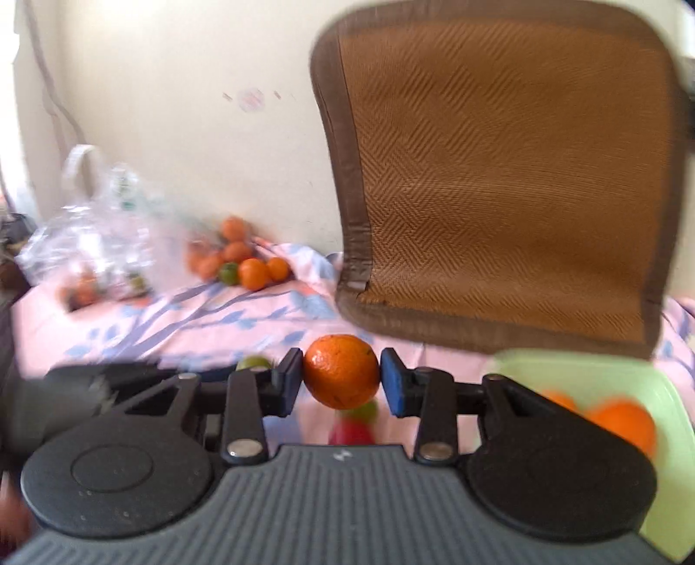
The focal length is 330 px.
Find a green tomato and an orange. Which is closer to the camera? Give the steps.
Green tomato: at (368, 413), depth: about 20.8 cm
Orange: at (341, 365), depth: about 12.7 cm
Comparison: 12.7 < 20.8
Closer: orange
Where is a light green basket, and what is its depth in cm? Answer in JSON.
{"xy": [590, 379], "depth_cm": 17.4}
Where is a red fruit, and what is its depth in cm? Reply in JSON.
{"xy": [348, 432], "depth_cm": 19.0}
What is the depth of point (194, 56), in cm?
32.8
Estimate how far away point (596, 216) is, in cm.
23.1
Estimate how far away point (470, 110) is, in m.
0.245
